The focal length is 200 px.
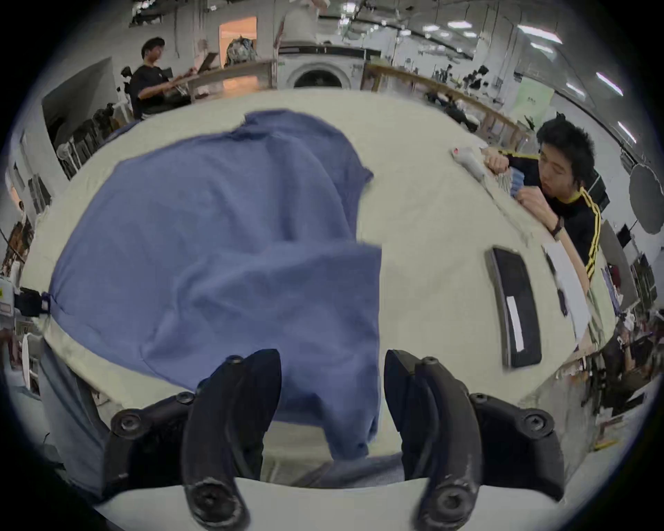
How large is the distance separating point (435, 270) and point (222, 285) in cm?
20.7

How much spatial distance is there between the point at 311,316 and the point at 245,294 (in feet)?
0.186

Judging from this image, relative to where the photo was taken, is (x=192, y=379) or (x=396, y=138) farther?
(x=396, y=138)

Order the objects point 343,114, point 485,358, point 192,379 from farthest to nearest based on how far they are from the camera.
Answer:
point 343,114, point 485,358, point 192,379

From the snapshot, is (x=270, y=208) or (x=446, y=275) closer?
(x=446, y=275)

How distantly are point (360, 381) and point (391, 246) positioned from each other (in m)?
0.137

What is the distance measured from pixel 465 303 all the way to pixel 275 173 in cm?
29.8

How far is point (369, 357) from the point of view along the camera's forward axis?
0.136m

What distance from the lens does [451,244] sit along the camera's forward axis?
212mm

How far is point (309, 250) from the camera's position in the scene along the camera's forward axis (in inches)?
6.34

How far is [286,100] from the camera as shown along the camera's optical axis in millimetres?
511

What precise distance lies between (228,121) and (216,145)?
173 mm

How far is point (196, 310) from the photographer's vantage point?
140 millimetres

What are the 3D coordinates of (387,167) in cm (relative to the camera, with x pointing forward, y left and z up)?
(29.1, -9.1, 16.2)

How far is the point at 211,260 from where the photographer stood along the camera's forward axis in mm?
166

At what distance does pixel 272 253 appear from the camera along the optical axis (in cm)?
16.2

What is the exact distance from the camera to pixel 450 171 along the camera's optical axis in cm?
32.0

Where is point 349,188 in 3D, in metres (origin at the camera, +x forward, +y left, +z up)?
(0.247, -0.023, 0.101)

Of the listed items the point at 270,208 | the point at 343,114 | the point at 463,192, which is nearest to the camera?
the point at 270,208

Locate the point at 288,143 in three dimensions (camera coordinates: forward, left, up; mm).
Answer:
(285, 73, 206)

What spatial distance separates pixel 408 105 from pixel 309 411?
103.6cm

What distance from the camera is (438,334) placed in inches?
6.17
